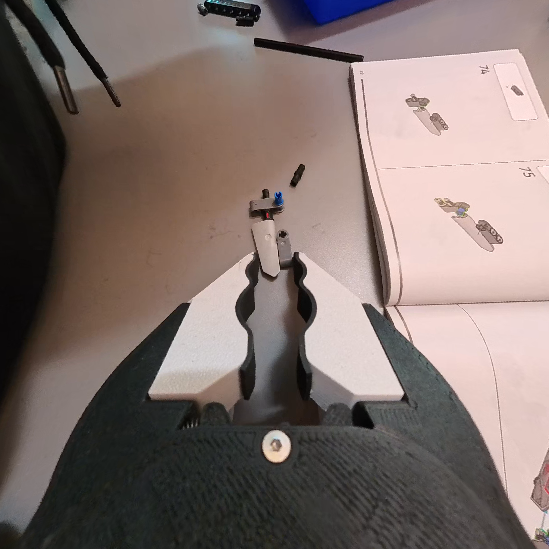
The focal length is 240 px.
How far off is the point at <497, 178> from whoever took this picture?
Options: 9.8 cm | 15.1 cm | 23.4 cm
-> 15.1 cm
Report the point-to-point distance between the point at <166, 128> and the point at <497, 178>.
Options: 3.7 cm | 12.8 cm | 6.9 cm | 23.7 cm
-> 23.7 cm
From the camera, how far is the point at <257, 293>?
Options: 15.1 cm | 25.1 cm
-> 15.1 cm
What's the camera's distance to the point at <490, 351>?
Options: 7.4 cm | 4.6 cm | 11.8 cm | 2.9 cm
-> 11.8 cm
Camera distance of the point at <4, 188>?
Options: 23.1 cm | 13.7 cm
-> 13.7 cm
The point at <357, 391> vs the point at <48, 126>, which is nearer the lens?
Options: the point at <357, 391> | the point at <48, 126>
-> the point at <357, 391>
